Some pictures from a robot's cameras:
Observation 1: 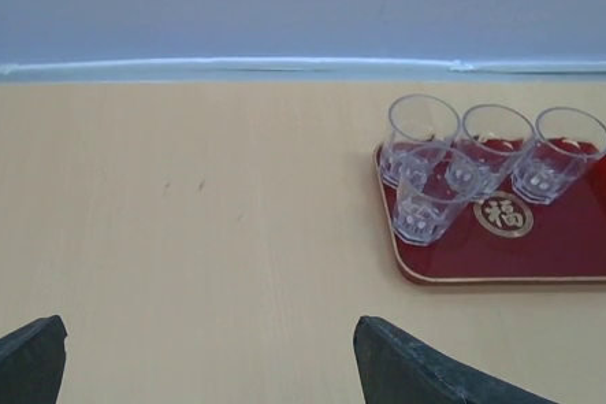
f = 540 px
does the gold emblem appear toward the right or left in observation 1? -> Right
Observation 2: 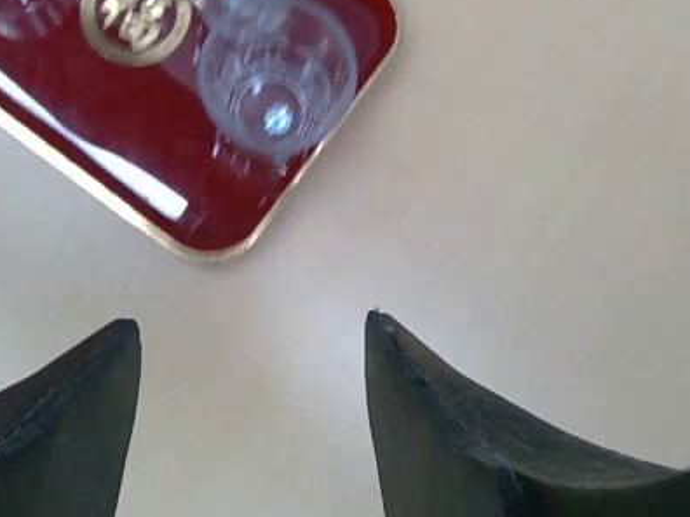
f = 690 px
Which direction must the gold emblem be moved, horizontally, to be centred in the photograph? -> Right
